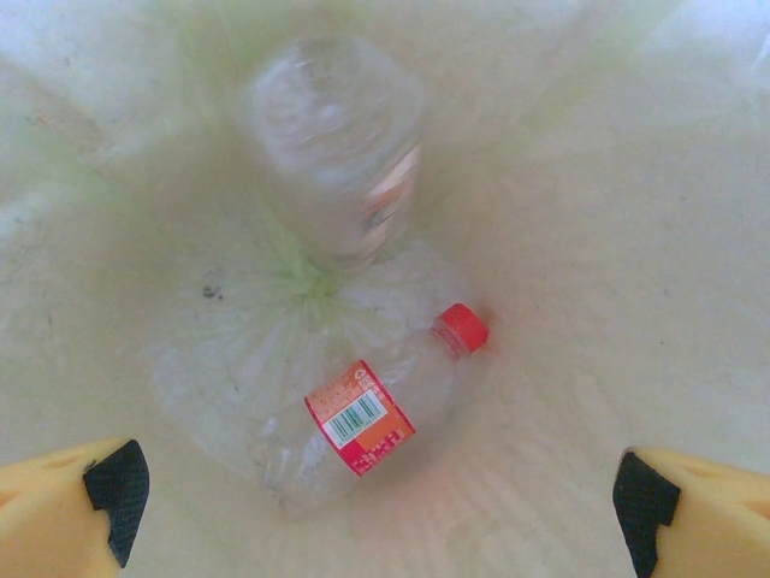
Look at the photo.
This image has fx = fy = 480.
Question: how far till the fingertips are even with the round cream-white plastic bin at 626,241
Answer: 25.2 cm

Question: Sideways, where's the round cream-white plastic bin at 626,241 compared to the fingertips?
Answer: right: 17.6 cm

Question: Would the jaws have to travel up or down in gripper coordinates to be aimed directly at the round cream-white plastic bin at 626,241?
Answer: down

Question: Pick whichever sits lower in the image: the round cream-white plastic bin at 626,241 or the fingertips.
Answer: the fingertips

